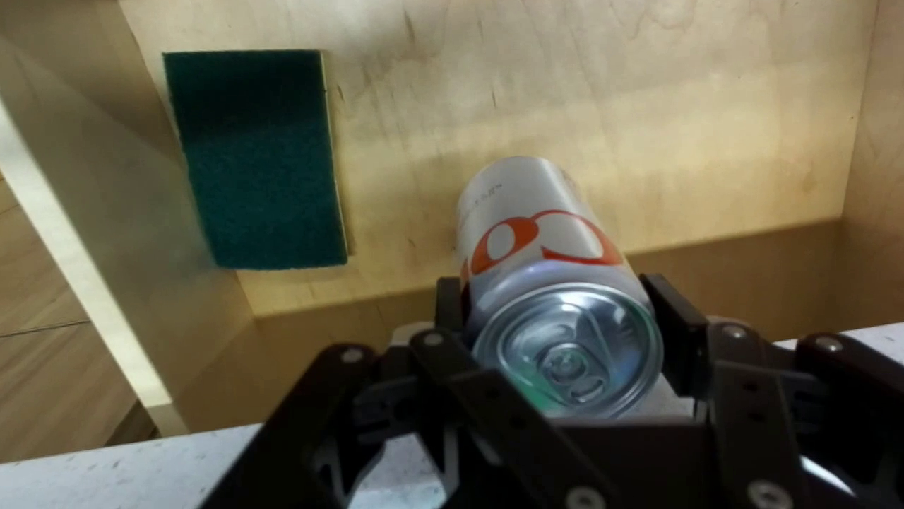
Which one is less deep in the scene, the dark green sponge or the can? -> That's the can.
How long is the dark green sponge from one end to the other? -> Approximately 11.1 centimeters.
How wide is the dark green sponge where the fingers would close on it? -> Roughly 7.3 centimeters.
